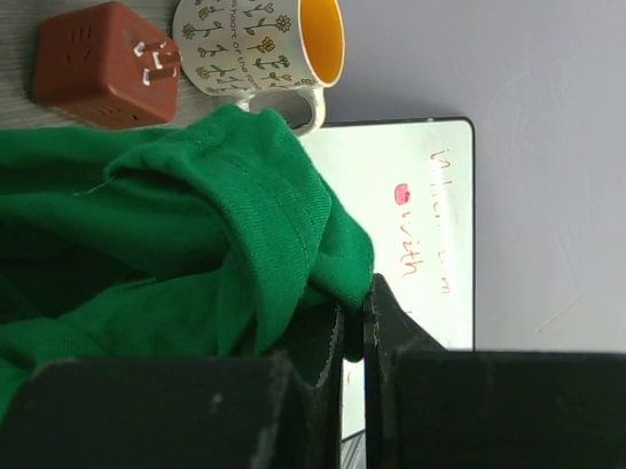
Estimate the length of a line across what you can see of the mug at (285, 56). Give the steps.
True span: about 13.6 cm
Endpoints: (186, 75), (344, 46)
Span in the image = sqrt((344 - 186)^2 + (75 - 46)^2) = 161 px
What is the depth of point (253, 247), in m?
0.10
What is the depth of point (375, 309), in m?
0.10
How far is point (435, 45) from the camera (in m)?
0.63
